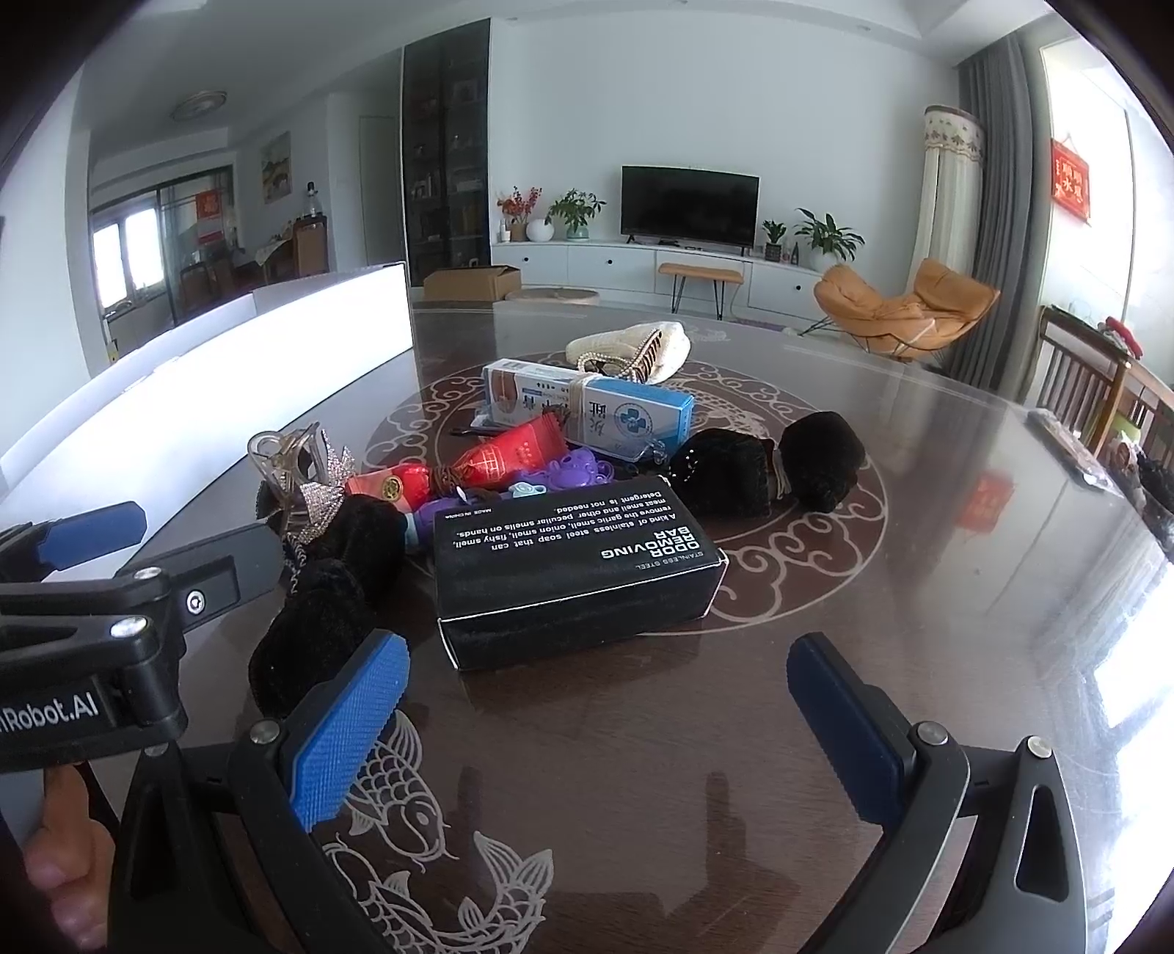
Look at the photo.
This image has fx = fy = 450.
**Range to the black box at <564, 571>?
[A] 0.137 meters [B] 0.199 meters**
[A] 0.137 meters

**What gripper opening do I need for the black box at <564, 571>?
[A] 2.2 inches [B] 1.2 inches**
[A] 2.2 inches

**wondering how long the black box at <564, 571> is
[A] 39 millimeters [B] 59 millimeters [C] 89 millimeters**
[C] 89 millimeters

